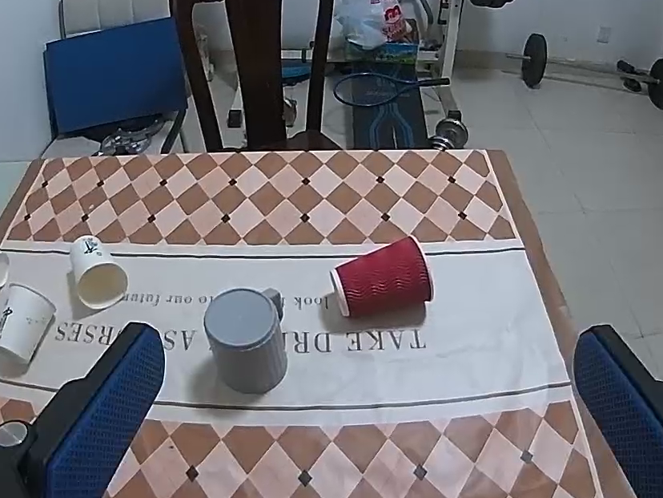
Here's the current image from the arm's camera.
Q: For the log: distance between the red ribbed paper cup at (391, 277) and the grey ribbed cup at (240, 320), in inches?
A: About 7.4 inches
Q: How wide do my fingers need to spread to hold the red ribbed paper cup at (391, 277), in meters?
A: About 0.075 meters
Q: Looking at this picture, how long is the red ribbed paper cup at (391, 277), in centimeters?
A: About 11.3 centimeters
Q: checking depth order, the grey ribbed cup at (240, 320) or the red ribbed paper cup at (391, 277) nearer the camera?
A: The grey ribbed cup
